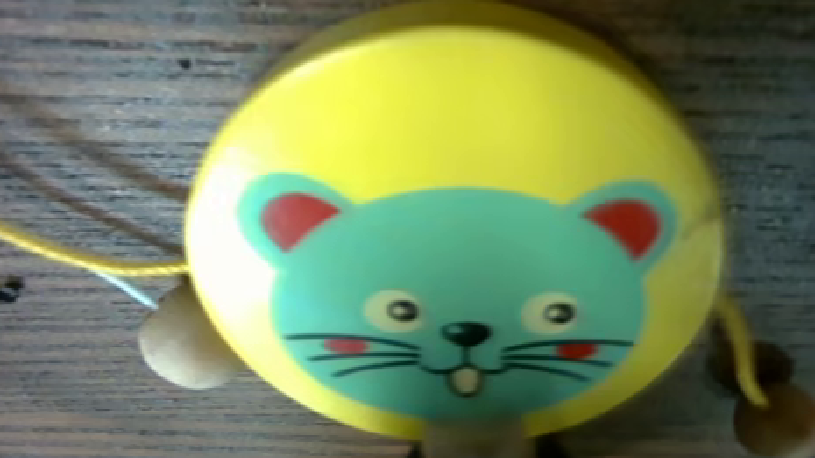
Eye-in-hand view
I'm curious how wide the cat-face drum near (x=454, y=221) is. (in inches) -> A grasp on the cat-face drum near (x=454, y=221) requires a jaw opening of about 1.8 in.
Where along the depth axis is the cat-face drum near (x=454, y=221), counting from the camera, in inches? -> Seen from the camera, the cat-face drum near (x=454, y=221) lies at a depth of 1.8 in.
